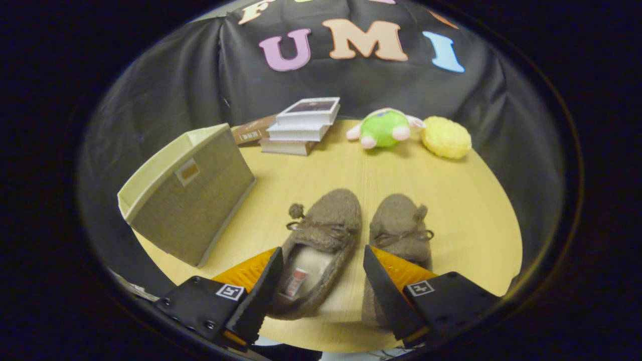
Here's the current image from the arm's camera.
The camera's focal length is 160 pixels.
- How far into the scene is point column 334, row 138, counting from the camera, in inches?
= 19.7
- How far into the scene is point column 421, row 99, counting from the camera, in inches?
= 21.8
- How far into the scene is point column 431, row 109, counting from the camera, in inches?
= 22.2
